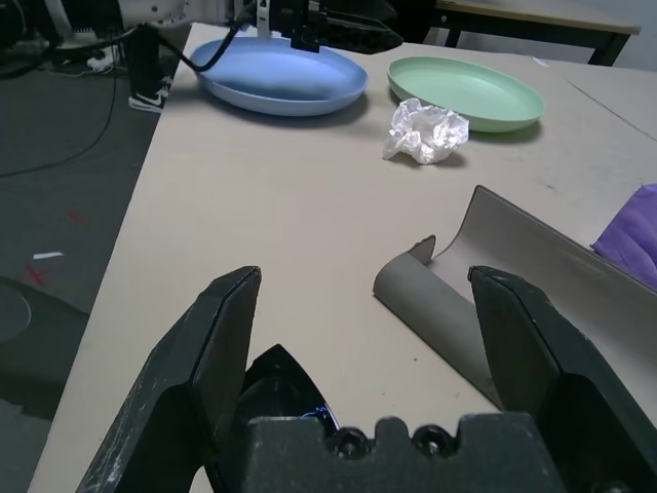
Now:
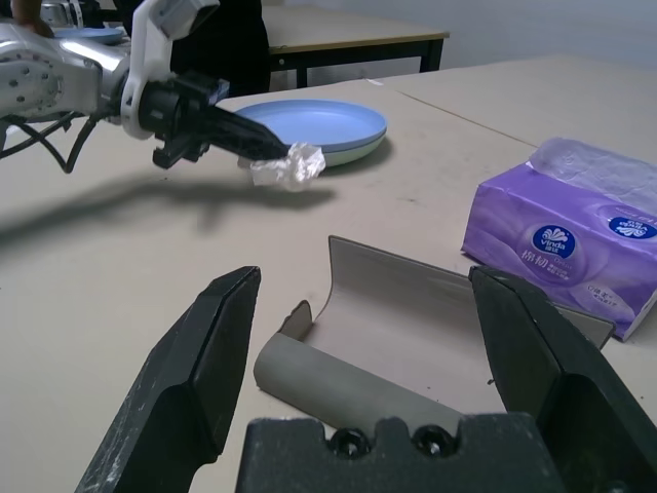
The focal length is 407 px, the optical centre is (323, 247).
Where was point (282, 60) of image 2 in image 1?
[445, 17]
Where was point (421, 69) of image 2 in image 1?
[591, 61]
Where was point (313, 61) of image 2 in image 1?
[474, 25]
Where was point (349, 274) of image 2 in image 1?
[480, 228]
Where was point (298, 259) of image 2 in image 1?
[426, 203]
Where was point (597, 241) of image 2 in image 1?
out of view
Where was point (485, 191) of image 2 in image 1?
[647, 194]
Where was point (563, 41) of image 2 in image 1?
out of view
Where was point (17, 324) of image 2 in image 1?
[184, 178]
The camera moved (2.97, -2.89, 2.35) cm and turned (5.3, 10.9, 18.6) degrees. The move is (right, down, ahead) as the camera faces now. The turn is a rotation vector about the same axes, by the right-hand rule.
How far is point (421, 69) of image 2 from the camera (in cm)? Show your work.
Same point in image 1: (591, 61)
Lens distortion: small
With the camera's turn undone = (591, 61) rotated by (-5.3, -10.9, -18.6) degrees = (428, 63)
Parallax in x = 428 - 421 = 7 px, too small to triangulate
Depth ≈ 144.7 cm
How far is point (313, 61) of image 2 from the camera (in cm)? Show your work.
Same point in image 1: (474, 25)
Lens distortion: small
With the camera's turn undone = (474, 25) rotated by (-5.3, -10.9, -18.6) degrees = (322, 56)
Parallax in x = 322 - 313 = 9 px, too small to triangulate
Depth ≈ 120.9 cm
